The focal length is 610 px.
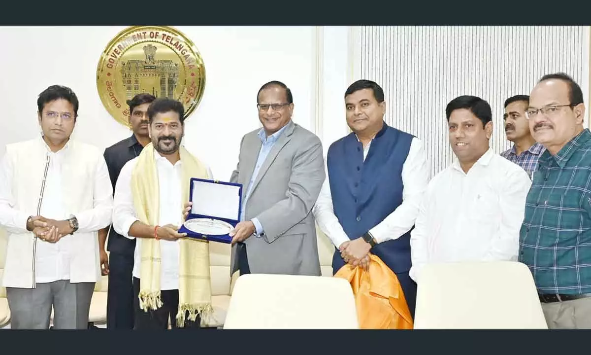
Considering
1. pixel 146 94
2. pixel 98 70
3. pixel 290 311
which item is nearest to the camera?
pixel 290 311

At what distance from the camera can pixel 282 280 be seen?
215 cm

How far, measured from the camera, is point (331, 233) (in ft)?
10.9

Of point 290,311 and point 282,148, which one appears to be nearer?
point 290,311

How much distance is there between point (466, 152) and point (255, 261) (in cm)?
127

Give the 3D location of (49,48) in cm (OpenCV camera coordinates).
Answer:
(-204, -107, 502)

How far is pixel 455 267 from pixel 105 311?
2.75m

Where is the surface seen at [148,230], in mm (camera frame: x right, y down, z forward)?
(-770, 275, 3180)

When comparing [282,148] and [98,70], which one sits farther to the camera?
[98,70]

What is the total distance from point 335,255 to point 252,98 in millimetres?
2023

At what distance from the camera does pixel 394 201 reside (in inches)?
132

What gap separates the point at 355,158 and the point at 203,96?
2075 mm

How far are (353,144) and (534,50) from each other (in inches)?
98.6

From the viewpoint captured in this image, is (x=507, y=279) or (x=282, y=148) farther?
(x=282, y=148)

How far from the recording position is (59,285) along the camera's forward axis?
3.26 metres

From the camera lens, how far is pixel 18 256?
325 centimetres

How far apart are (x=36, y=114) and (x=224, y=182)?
103 inches

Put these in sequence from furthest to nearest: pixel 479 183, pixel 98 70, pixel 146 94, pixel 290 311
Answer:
pixel 98 70 → pixel 146 94 → pixel 479 183 → pixel 290 311

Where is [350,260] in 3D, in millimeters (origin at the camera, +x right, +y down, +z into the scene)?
(294, 438, 3223)

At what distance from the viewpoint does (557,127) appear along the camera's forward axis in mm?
2641

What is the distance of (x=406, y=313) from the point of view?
9.99ft

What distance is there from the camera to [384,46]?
199 inches

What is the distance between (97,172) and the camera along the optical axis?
3.38m
